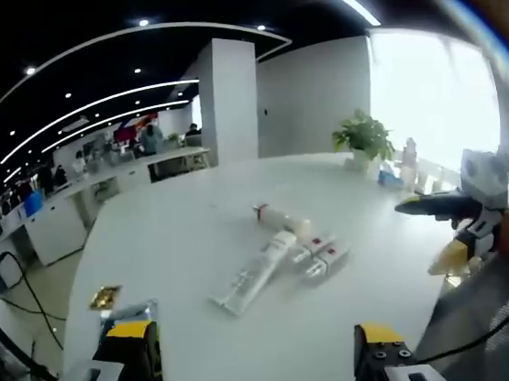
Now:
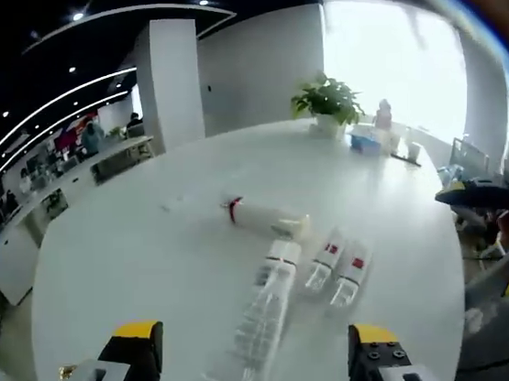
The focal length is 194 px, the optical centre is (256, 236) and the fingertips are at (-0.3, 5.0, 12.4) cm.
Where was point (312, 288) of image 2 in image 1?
[294, 259]
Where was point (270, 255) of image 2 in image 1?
[273, 238]
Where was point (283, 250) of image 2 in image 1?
[282, 235]
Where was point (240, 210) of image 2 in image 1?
[264, 212]
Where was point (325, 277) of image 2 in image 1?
[304, 255]
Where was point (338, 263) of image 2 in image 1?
[319, 250]
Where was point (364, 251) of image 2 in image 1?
[340, 245]
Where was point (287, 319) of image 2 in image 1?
[273, 275]
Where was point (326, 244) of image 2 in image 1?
[314, 238]
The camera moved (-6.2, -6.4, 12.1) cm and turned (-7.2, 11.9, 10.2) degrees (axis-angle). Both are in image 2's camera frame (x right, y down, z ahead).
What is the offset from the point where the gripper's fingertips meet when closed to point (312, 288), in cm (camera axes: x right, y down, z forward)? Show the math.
Same point in image 1: (294, 259)
Lens distortion: small
With the camera's turn undone = (294, 259) rotated by (7.2, -11.9, -10.2) degrees = (255, 231)
Disparity in x = 255 − 312 = -57 px
Pixels from centre = 255 − 256 = -1 px
Depth = (focal length × move right − pixels from centre × move ahead) ÷ disparity = (194 × (-6.2) − (-1) × 12.1) ÷ (-57) = (-1202.8 − (-12.1)) ÷ (-57) = -1190.7 ÷ (-57) = 20.9 cm
Right of the camera ≈ 6.3 cm
Down from the camera ≈ 5.9 cm
From the fingertips = (right, down, depth) − fingertips = (6.3, 5.9, 20.9) − (-0.3, 5.0, 12.4) = (6.6, 0.9, 8.5) cm
Between the fingers? no
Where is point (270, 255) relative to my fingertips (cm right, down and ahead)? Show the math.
Same point in image 1: (273, 238)
Lens distortion: small
With the camera's turn undone = (273, 238) rotated by (7.2, -11.9, -10.2) degrees = (231, 214)
Disparity in y = 214 − 255 = -41 px
Pixels from centre = 214 − 236 = -22 px
Depth = (focal length × move down − pixels from centre × move ahead) ÷ disparity = (194 × (-6.4) − (-22) × 12.1) ÷ (-41) = (-1241.6 − (-266.2)) ÷ (-41) = -975.4 ÷ (-41) = 23.8 cm
Right of the camera = (x − centre x) × depth ÷ focal length = (270 − 256) × 23.8 ÷ 194 = 1.7 cm
Down from the camera = (y − centre y) × depth ÷ focal length = (255 − 236) × 23.8 ÷ 194 = 2.3 cm
From the fingertips = (right, down, depth) − fingertips = (1.7, 2.3, 23.8) − (-0.3, 5.0, 12.4) = (2.0, -2.7, 11.4) cm
Between the fingers? no
